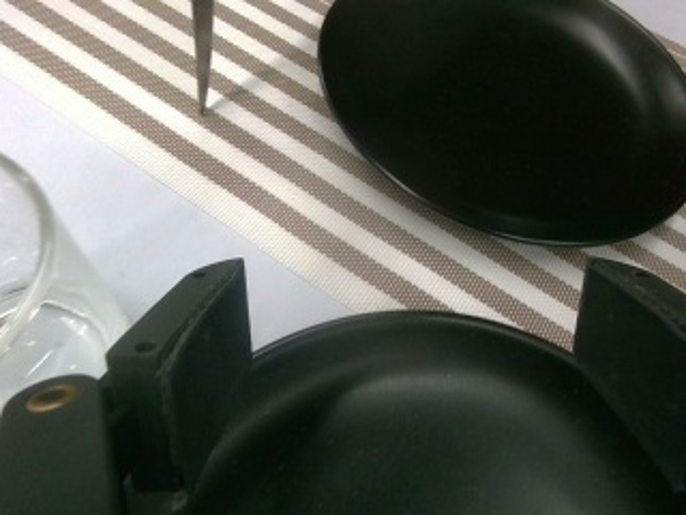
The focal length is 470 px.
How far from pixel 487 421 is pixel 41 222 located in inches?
5.77

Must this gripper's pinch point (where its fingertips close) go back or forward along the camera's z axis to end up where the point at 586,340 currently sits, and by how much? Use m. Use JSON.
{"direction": "back", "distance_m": 0.018}

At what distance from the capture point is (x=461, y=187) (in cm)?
22.3

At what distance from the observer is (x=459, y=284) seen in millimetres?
210

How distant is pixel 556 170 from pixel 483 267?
70 millimetres

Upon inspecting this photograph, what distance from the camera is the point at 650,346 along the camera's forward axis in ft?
0.250

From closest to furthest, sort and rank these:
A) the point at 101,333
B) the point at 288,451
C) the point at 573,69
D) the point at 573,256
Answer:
the point at 288,451 < the point at 101,333 < the point at 573,256 < the point at 573,69

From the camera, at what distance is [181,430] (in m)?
0.070

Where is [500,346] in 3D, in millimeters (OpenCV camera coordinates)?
(56, 32, 162)

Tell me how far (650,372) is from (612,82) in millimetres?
254

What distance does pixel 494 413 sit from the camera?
0.528 feet

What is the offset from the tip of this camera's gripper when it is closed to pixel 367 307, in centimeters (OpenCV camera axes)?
(-0.5, 1.4, 8.8)

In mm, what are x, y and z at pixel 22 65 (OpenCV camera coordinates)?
(-162, -98, 243)

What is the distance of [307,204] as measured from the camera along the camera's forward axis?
222 mm

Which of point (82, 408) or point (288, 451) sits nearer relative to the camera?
point (82, 408)

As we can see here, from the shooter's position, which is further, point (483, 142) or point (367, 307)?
point (483, 142)

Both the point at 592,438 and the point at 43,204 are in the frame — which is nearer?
the point at 43,204

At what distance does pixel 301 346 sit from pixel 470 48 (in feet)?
0.711

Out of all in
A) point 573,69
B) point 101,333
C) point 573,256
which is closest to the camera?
point 101,333

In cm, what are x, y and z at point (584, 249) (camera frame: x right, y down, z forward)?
(12.1, -0.4, 22.7)

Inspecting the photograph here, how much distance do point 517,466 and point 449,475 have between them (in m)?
0.024

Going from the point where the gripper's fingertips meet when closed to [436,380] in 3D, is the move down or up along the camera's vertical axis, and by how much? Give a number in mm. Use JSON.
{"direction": "down", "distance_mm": 36}

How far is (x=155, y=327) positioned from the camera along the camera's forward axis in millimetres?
73

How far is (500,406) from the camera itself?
161mm

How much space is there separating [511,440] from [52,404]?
0.144 meters

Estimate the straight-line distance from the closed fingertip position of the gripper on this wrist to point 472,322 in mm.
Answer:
61

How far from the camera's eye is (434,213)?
0.746ft
